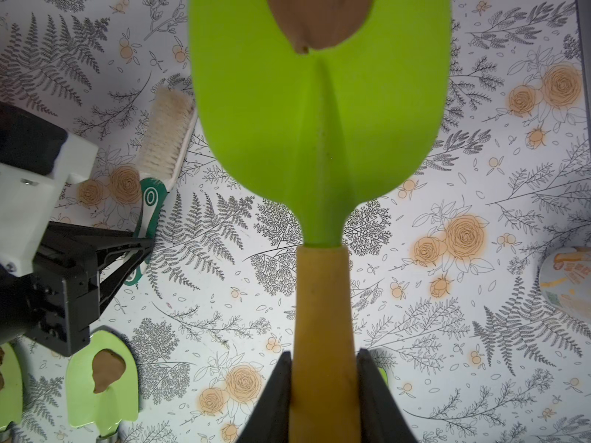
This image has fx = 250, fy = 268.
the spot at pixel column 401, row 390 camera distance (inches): 10.0
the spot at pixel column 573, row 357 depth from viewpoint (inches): 9.0
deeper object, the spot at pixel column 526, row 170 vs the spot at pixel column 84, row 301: spot at pixel column 526, row 170
